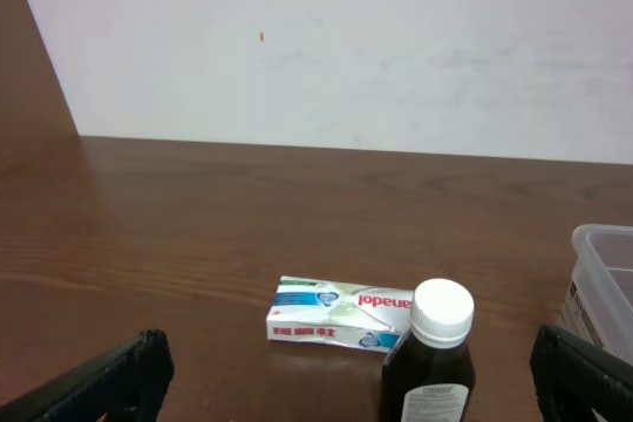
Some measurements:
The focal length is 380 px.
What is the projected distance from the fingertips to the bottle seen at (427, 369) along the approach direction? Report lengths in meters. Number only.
0.067

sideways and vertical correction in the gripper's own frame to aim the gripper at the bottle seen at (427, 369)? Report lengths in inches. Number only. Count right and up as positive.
+1.7, -3.3

